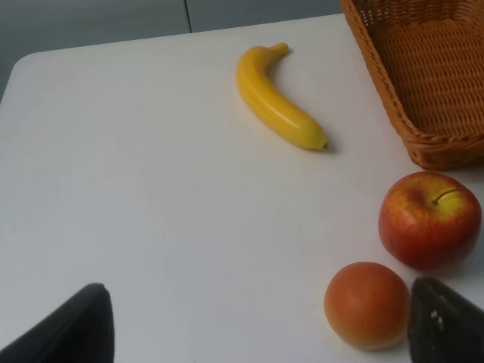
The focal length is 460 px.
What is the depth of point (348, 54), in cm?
60.1
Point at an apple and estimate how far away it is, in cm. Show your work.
Position in the image: (429, 219)
Opposite edges: (400, 261), (454, 180)
Span in the image = sqrt((454 - 400)^2 + (261 - 180)^2) = 97 px
Physical span ≈ 8.1 cm
Distance = focal length * physical span / span in the image = 460 * 8.1 / 97 = 38.4 cm
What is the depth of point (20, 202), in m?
0.48
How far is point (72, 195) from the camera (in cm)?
48.3
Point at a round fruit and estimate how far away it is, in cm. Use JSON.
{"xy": [367, 305], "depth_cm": 33.8}
